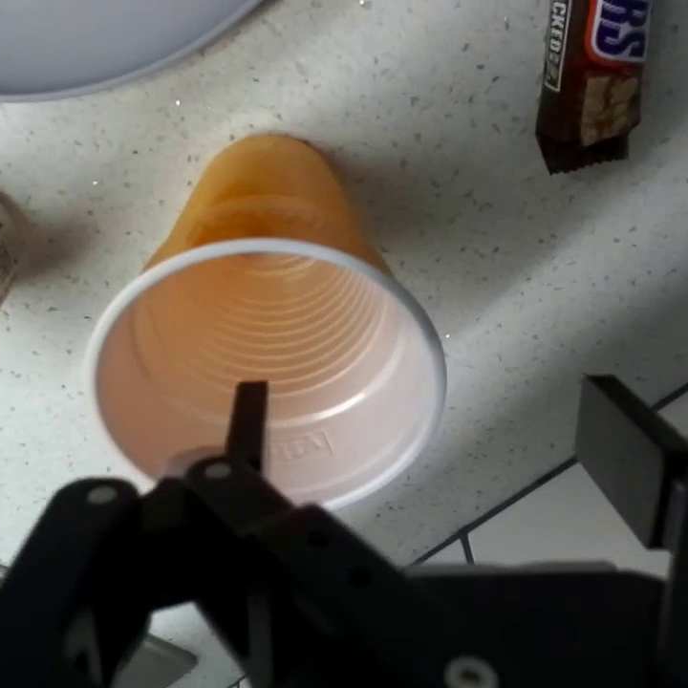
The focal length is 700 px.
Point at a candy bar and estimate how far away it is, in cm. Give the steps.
Pixel: (591, 87)
Endpoints: (542, 80), (641, 91)
Apparent size = √((641 - 542)² + (91 - 80)²) = 100 px
Real size ≈ 3.2 cm
Distance = focal length · real size / apparent size = 700 · 3.2 / 100 = 22.4 cm
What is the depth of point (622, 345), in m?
0.320
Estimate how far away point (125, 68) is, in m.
0.232
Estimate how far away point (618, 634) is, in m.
0.082
